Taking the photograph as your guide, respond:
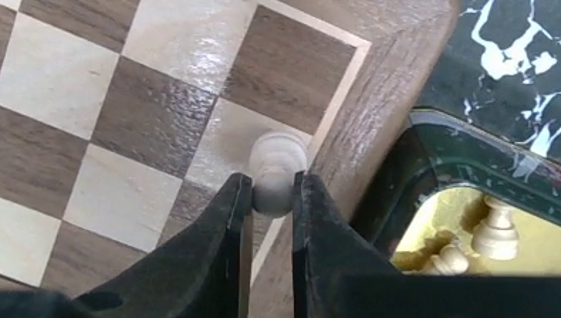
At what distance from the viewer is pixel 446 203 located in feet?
0.710

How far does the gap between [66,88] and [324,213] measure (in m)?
0.103

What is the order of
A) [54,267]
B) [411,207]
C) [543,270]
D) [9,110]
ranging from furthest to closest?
[543,270], [54,267], [9,110], [411,207]

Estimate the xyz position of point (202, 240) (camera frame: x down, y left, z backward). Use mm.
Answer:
(13, 12, -100)

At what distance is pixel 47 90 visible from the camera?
0.598ft

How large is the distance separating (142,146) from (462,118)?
10.6 cm

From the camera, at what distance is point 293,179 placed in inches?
6.03

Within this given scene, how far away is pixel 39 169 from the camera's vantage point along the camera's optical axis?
193mm

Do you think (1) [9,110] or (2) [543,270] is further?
(2) [543,270]

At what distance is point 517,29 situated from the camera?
19.4cm

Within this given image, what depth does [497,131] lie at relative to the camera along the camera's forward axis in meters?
0.209

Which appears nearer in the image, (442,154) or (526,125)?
(442,154)

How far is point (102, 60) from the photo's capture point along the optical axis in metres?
0.178

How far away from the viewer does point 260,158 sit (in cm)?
17.2

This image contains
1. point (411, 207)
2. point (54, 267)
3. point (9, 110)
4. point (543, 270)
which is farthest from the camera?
point (543, 270)

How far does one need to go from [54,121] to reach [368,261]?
0.420 feet

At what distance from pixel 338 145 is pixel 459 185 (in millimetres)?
41

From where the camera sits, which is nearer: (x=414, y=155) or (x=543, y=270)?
(x=414, y=155)

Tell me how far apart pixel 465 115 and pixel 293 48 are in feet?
0.229

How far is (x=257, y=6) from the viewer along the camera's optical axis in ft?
0.558

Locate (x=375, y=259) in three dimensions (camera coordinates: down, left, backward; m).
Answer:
(0.015, -0.014, -0.092)

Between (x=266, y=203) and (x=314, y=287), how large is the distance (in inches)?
2.80

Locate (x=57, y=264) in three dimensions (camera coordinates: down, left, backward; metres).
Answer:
(0.034, 0.073, -0.208)
